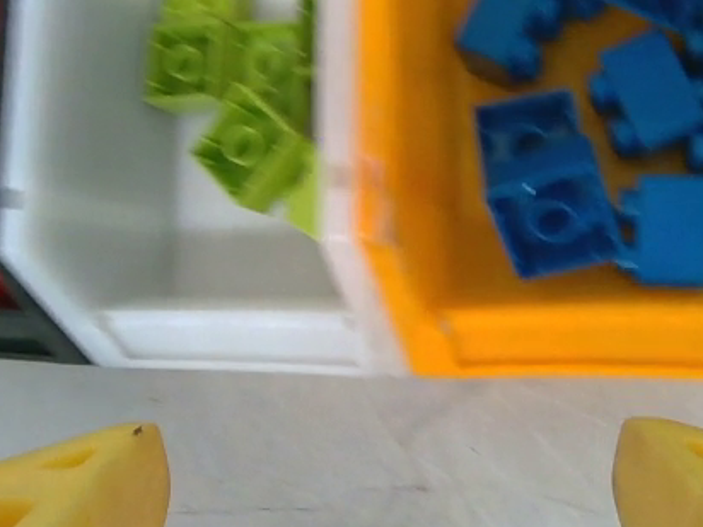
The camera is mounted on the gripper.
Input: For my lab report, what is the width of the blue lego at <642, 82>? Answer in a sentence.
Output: I'd put it at 27 millimetres.
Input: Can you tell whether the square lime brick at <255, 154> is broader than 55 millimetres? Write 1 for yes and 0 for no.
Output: 0
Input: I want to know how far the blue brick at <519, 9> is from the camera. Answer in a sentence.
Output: It's about 209 millimetres away.
